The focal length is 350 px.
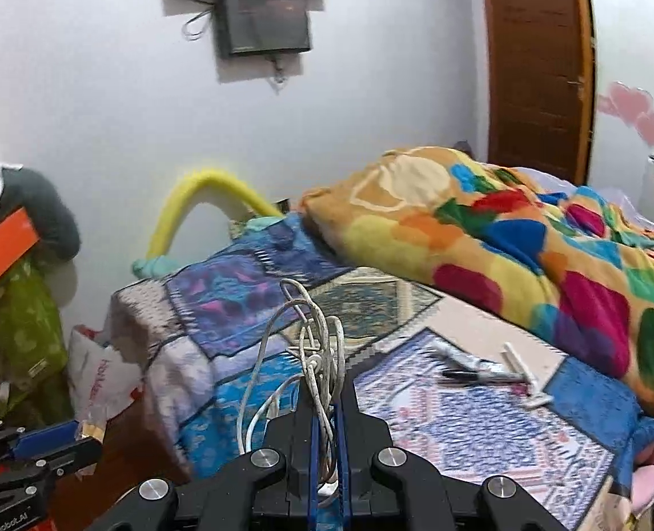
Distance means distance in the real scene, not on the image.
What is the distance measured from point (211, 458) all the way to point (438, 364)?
0.324 m

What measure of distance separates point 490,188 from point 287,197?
37.73 inches

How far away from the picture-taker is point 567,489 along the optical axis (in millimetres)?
244

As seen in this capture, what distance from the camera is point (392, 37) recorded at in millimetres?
1707

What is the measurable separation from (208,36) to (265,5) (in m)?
0.256

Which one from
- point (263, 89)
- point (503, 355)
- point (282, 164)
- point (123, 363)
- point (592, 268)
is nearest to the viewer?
point (503, 355)

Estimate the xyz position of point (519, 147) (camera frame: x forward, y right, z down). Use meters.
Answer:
(2.455, 1.558, -1.002)

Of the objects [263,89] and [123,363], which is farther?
[263,89]

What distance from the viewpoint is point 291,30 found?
3.987 ft

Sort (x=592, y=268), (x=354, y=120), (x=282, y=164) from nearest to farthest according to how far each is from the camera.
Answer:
1. (x=592, y=268)
2. (x=282, y=164)
3. (x=354, y=120)

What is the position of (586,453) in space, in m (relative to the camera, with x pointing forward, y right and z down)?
(0.273, 0.297, 0.200)

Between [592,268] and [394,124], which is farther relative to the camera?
[394,124]

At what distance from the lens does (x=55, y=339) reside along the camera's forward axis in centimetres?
66.0

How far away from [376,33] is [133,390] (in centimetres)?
201.7

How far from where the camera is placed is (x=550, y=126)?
7.139 ft

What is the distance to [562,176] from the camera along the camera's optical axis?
2248mm

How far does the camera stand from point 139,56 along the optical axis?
94.1 cm

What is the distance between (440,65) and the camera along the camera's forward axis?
2079 millimetres

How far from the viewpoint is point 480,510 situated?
5.8 cm

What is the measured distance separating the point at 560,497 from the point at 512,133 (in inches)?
113.67

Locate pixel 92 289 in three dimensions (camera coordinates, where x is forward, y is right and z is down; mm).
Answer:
(1082, -858, 65)

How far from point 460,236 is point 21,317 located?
962mm
